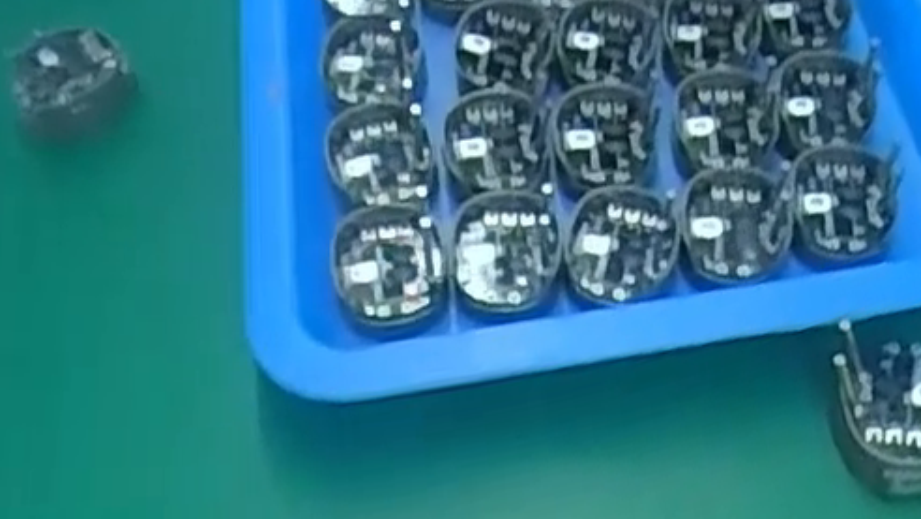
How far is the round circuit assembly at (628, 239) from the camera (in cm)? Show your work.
Opposite edges: (622, 186), (622, 304)
Real span ≈ 2.6 cm
Span in the image = 304 − 186 = 118 px
Focal length ≈ 1250 px
Depth = focal length × real span ÷ span in the image = 1250 × 2.6 ÷ 118 = 27.5 cm
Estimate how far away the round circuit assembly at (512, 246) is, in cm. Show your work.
Opposite edges: (506, 191), (506, 316)
Real span ≈ 2.8 cm
Span in the image = 316 − 191 = 125 px
Depth = focal length × real span ÷ span in the image = 1250 × 2.8 ÷ 125 = 28.0 cm
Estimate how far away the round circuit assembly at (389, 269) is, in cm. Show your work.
Opposite edges: (386, 206), (386, 333)
Real span ≈ 2.8 cm
Span in the image = 333 − 206 = 127 px
Depth = focal length × real span ÷ span in the image = 1250 × 2.8 ÷ 127 = 27.6 cm
